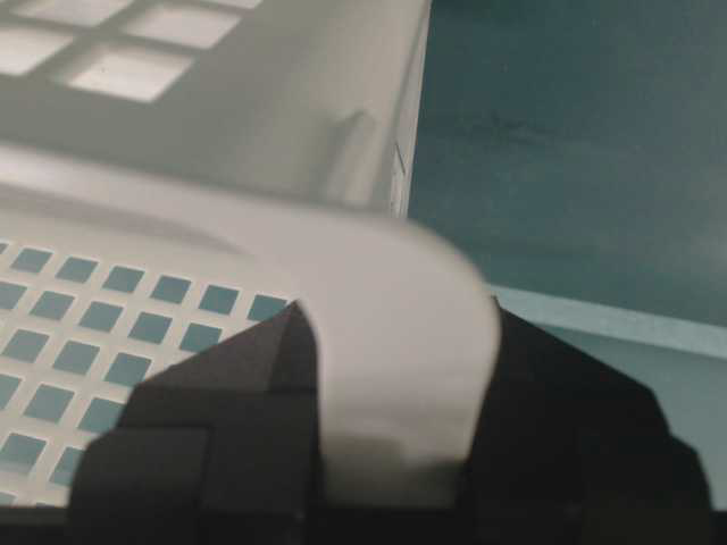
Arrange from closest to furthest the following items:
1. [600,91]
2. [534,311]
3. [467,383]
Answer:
[467,383], [600,91], [534,311]

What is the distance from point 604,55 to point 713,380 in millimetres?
123

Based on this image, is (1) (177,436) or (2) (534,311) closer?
(1) (177,436)

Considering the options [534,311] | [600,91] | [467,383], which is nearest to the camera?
[467,383]

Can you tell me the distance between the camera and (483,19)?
0.199 m

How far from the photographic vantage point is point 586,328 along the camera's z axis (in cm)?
25.1

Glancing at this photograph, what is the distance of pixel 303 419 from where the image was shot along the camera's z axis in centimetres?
9.2

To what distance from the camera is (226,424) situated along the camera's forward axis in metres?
0.091

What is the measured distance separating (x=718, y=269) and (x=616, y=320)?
3.6 centimetres

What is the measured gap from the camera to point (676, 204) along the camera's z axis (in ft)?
0.715

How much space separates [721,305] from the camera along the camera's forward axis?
234 millimetres

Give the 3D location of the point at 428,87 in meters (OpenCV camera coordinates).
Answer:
(0.020, -0.057, 0.214)

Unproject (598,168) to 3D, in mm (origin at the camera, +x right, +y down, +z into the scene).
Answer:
(70, -34, 217)

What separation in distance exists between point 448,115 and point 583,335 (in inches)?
3.62

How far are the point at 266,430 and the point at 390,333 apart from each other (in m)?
0.022

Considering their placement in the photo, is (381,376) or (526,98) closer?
(381,376)

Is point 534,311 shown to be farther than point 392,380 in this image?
Yes

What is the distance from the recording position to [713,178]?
21.1cm

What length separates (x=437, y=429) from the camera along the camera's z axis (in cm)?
8.8

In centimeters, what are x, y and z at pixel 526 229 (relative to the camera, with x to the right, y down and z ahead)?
(5.3, -1.7, 23.4)

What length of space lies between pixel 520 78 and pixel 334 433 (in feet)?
0.482

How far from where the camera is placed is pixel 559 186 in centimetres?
22.3
